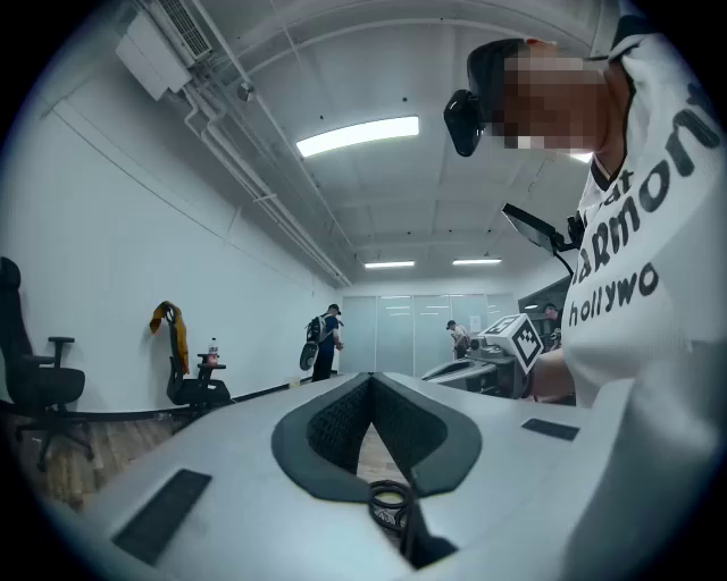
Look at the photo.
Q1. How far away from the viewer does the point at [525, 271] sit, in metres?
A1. 4.032 m.

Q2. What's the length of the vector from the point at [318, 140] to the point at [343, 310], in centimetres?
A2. 443.7 cm.

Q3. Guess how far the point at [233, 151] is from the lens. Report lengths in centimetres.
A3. 124.7 cm.

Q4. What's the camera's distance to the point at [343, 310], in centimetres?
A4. 522.5 cm.

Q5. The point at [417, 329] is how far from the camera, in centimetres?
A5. 447.5 cm.

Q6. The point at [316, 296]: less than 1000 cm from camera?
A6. Yep.

